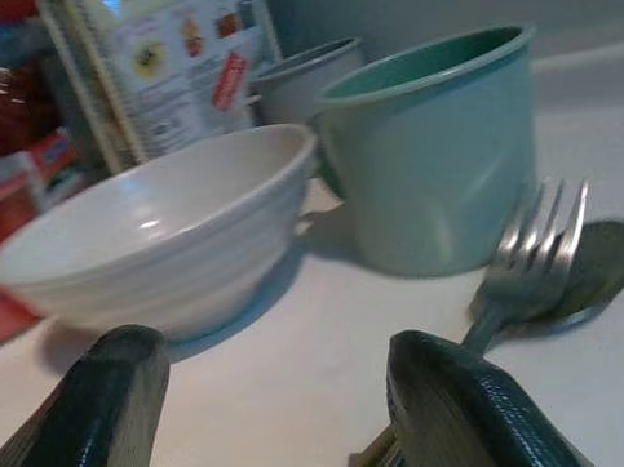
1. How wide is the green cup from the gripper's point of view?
8 centimetres
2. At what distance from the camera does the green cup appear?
20 centimetres
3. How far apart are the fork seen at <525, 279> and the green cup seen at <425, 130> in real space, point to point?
6 centimetres
